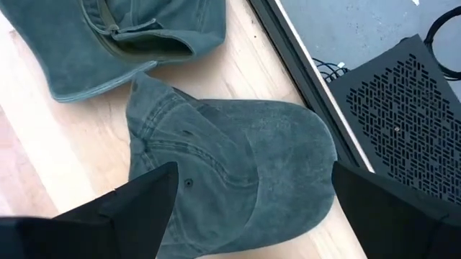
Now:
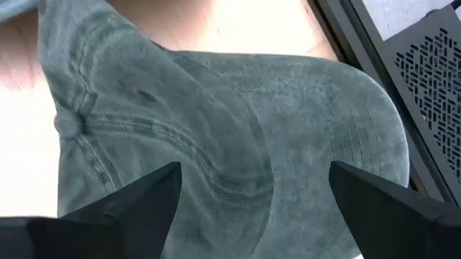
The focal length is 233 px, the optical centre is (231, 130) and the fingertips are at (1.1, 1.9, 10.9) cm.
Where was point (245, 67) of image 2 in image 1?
[243, 111]
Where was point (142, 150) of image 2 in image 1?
[180, 161]
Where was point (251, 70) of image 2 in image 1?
[246, 113]
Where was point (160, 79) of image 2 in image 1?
[198, 127]
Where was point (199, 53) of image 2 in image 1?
[215, 100]
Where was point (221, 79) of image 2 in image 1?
[229, 119]
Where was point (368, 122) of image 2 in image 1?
[314, 145]
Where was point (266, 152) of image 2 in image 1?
[254, 162]
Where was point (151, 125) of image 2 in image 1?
[186, 146]
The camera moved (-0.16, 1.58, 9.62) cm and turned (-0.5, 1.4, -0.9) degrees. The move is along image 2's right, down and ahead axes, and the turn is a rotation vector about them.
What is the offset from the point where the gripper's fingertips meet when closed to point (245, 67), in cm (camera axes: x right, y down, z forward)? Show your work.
In image 1: (243, 111)
Lens distortion: small
Without the rotation = (243, 111) rotated by (0.5, -1.4, 0.9) degrees = (238, 109)
Shift in y = 109 − 67 = 42 px
Pixels from centre = 109 − 130 = -21 px
Depth = (focal length × move down − pixels from centre × move ahead) ÷ shift = (233 × 1.58 − (-21) × 9.62) ÷ 42 = (368.14 − (-202.02)) ÷ 42 = 570.16 ÷ 42 = 13.6 cm
Right of the camera = (x − centre x) × depth ÷ focal length = (245 − 231) × 13.6 ÷ 233 = 0.8 cm
Down from the camera = (y − centre y) × depth ÷ focal length = (67 − 130) × 13.6 ÷ 233 = -3.7 cm
From the fingertips = (right, down, depth) − fingertips = (0.8, -3.7, 13.6) − (1.1, 1.9, 10.9) = (-0.3, -5.6, 2.7) cm
Between the fingers? no
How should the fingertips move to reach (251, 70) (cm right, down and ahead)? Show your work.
In image 1: (246, 113)
Lens distortion: small
Without the rotation = (246, 113) rotated by (0.5, -1.4, 0.9) degrees = (241, 111)
Shift in y = 111 − 70 = 41 px
Pixels from centre = 111 − 130 = -19 px
Depth = (focal length × move down − pixels from centre × move ahead) ÷ shift = (233 × 1.58 − (-19) × 9.62) ÷ 41 = (368.14 − (-182.78)) ÷ 41 = 550.92 ÷ 41 = 13.4 cm
Right of the camera = (x − centre x) × depth ÷ focal length = (251 − 231) × 13.4 ÷ 233 = 1.2 cm
Down from the camera = (y − centre y) × depth ÷ focal length = (70 − 130) × 13.4 ÷ 233 = -3.5 cm
From the fingertips = (right, down, depth) − fingertips = (1.2, -3.5, 13.4) − (1.1, 1.9, 10.9) = (0.1, -5.4, 2.5) cm
Between the fingers? no
